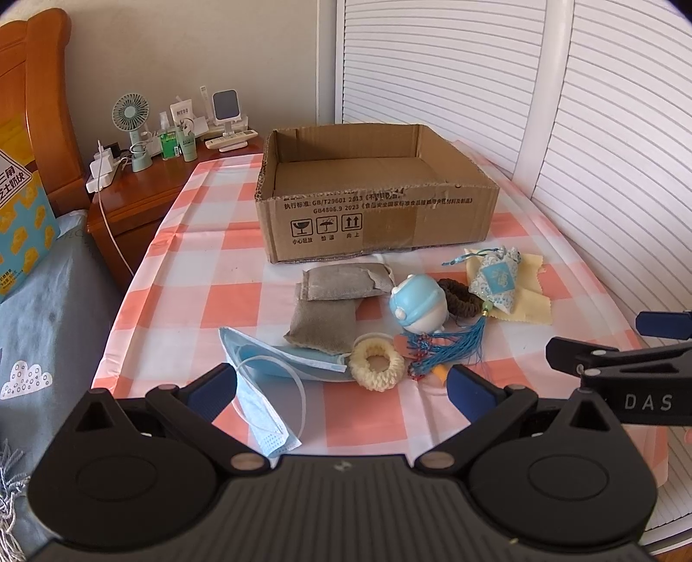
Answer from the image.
Is the surface at [244, 82] farther from the camera than the surface at [446, 293], or is it the other way around? Answer: The surface at [244, 82].
Is the surface at [325, 442] or the surface at [482, 437] the nearer one? Answer: The surface at [482, 437].
Farther one, the surface at [158, 313] or the surface at [425, 89]? Answer: The surface at [425, 89].
